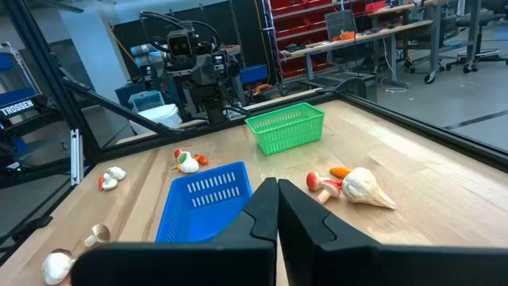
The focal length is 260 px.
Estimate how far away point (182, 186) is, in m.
0.392
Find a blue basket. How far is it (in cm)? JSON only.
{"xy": [210, 194], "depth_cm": 40.3}
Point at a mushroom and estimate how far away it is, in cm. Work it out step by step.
Position in the image: (99, 237)
Endpoints: (87, 237), (108, 230)
Size in pixels = √((108 − 87)² + (237 − 230)²) = 22 px
Real size ≈ 3.1 cm
Distance = focal length × real size ÷ size in pixels = 260 × 3.1 ÷ 22 = 36.6 cm
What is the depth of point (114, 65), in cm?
390.5
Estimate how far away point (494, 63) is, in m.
3.294
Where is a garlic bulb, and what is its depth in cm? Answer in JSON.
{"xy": [362, 190], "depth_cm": 32.1}
